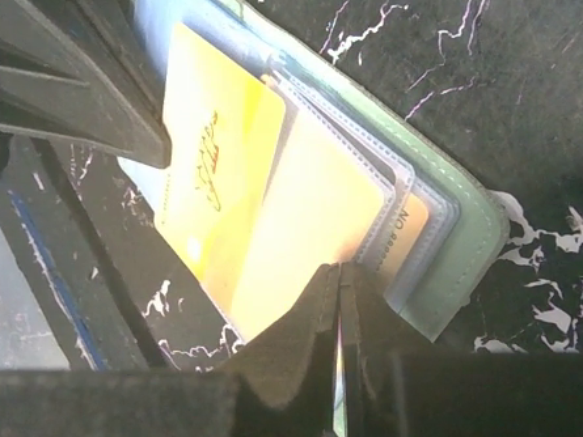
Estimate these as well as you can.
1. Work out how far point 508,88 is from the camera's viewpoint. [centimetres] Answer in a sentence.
The depth is 11.7cm.
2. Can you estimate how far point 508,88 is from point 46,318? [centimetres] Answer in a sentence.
I'd say 39.6cm.
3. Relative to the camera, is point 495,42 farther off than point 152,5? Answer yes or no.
No
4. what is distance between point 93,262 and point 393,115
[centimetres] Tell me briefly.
Roughly 24.8cm in a straight line.
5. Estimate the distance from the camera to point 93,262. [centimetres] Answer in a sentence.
Its depth is about 34.0cm.
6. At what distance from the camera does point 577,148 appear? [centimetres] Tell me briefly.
Roughly 11.0cm from the viewpoint.
